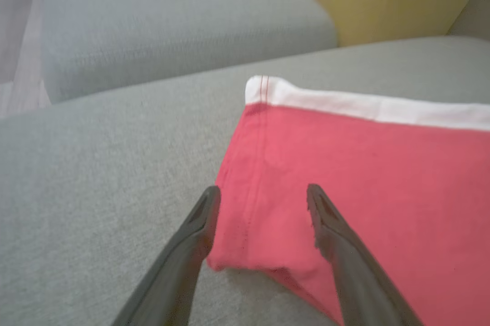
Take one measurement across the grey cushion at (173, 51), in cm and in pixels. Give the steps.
Actual size ≈ 44.7 cm
Edge pixels: (42, 51), (309, 51)
Size in the image = 309 − 42 = 267 px
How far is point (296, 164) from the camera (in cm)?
15.0
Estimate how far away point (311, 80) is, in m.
0.237
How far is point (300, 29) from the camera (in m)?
0.427
